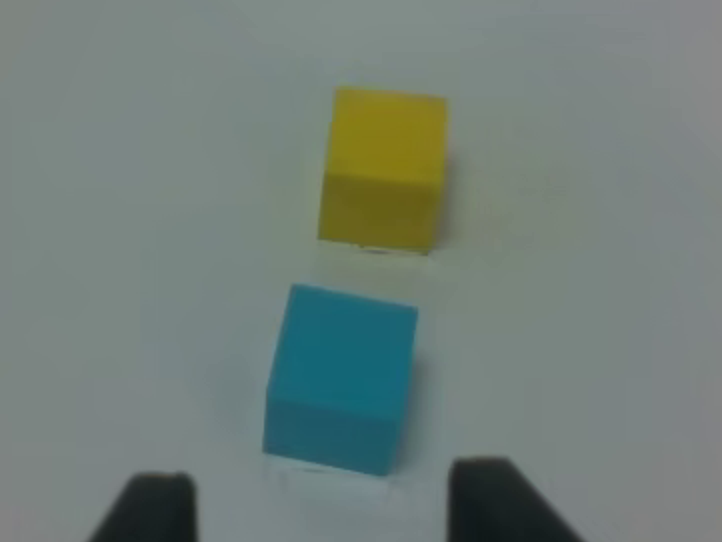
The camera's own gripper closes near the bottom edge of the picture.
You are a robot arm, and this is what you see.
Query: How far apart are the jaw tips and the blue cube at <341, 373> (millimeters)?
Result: 248 millimeters
